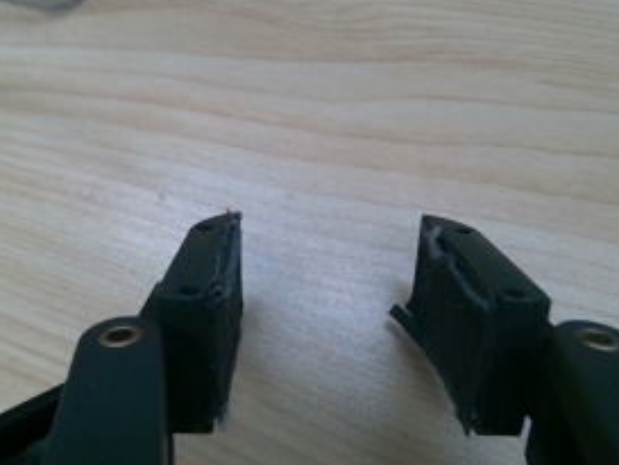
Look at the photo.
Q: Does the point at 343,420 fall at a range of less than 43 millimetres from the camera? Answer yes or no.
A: No.
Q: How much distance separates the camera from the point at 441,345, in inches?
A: 3.6 inches.
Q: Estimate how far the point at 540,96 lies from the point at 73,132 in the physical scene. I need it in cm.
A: 13.4 centimetres.
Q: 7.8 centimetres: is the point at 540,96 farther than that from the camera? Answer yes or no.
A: Yes.
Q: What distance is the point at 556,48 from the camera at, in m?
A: 0.154 metres.
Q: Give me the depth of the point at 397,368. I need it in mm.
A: 105 millimetres.
